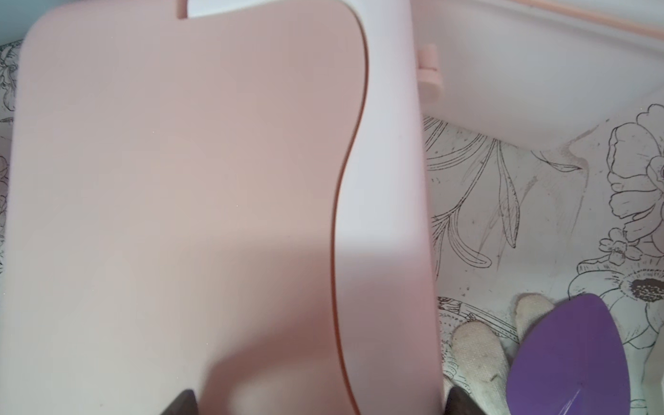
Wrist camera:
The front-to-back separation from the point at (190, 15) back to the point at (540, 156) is 5.1 inches.
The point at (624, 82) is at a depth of 6.2 inches.
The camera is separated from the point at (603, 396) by 8.0 inches.
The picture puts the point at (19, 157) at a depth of 4.6 inches.
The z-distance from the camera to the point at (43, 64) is 4.8 inches.
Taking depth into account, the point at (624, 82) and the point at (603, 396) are 6.8 inches apart.
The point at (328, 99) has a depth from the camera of 4.0 inches.
